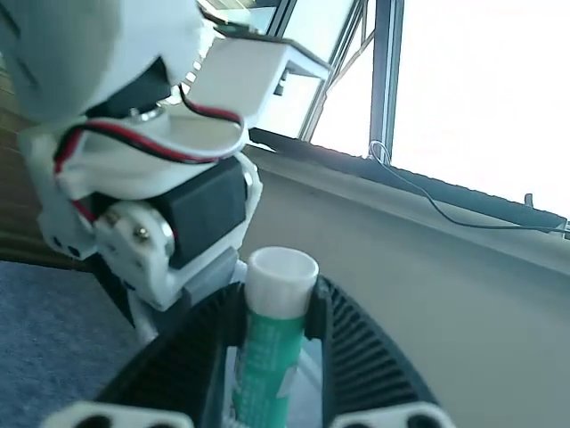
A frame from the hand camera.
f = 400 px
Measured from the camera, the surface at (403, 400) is 8.1 centimetres away.
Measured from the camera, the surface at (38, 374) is 33.0 centimetres away.
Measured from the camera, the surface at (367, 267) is 53.2 centimetres away.
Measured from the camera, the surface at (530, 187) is 67.5 centimetres away.
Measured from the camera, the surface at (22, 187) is 57.1 centimetres away.
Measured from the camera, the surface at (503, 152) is 70.7 centimetres away.
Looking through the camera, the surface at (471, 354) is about 43.2 centimetres away.
